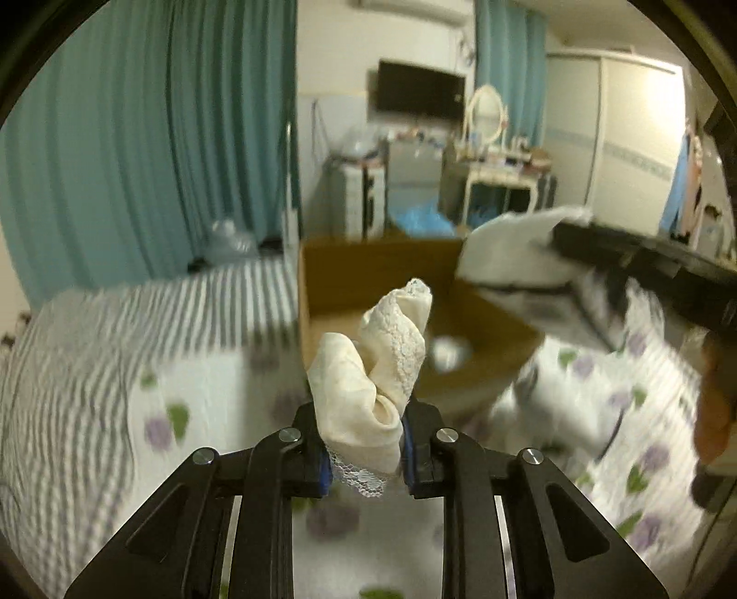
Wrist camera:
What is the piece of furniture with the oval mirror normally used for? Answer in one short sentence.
It is a dressing table, used for sitting at while doing make-up or hair.
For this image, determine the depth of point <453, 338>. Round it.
1 ft.
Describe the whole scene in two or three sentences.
A black two-jawed gripper holds a bunched cream cloth with lace trim above a bed with floral and striped bedding. Behind it are an open cardboard box and part of another dark device holding something white. The rest of the room has teal curtains, a screen on the wall, a dressing table and a white wardrobe with sliding doors.
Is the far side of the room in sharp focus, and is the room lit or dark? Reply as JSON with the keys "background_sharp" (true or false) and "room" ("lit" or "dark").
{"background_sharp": false, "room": "lit"}
